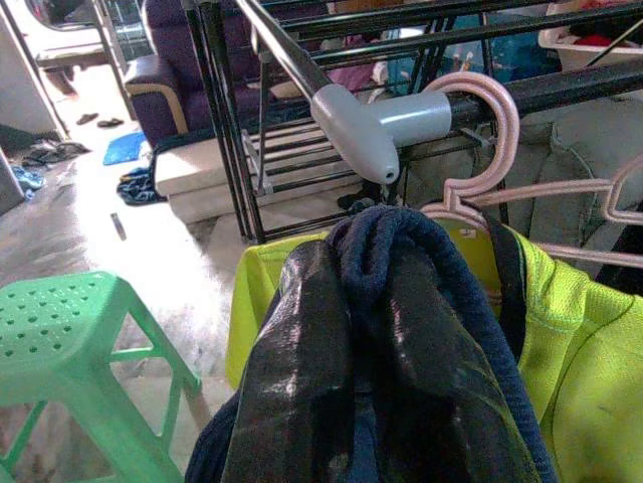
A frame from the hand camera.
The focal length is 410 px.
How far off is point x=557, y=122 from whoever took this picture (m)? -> 0.861
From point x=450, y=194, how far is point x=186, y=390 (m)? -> 0.965
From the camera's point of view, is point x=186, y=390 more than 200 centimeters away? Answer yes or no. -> No
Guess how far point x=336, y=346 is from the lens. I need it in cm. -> 6.0
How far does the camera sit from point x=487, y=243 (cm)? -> 24.4
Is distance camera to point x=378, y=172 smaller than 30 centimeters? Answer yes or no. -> Yes
